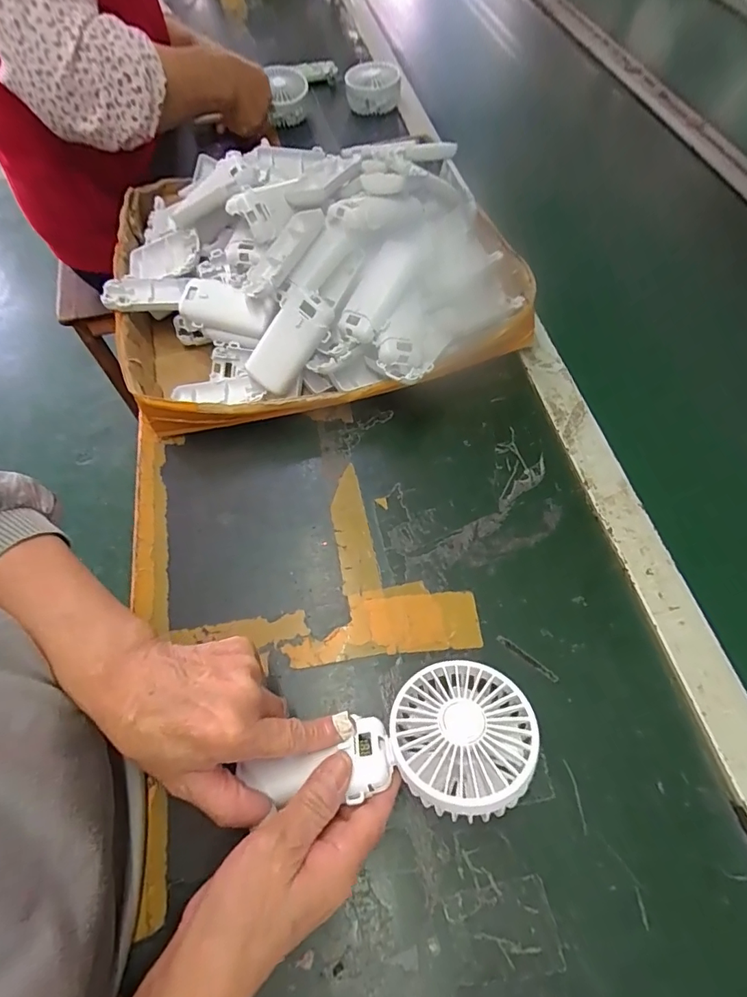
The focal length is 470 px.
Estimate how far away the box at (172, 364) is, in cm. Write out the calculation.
Endpoints: (112, 316), (532, 344)
True size ≈ 44.2 cm
Size in the image = √((532 - 112)² + (344 - 316)²) = 421 px
Depth = focal length × true size / size in the image = 470 × 44.2 / 421 = 49.3 cm
